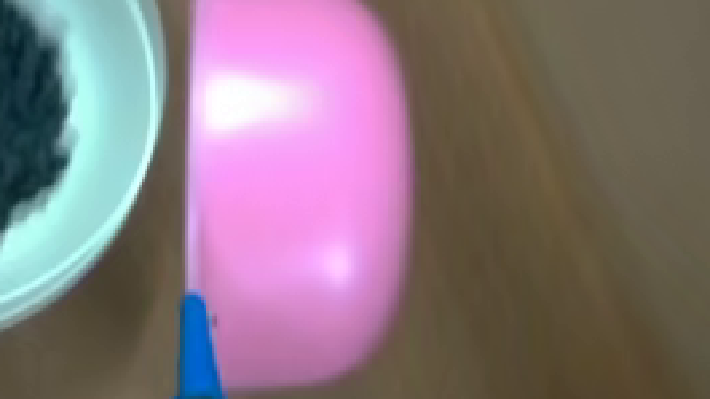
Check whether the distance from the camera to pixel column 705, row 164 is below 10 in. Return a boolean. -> False
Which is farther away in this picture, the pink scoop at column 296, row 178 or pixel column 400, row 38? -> Pixel column 400, row 38.
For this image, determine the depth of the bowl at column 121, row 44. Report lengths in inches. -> 12.3 in.
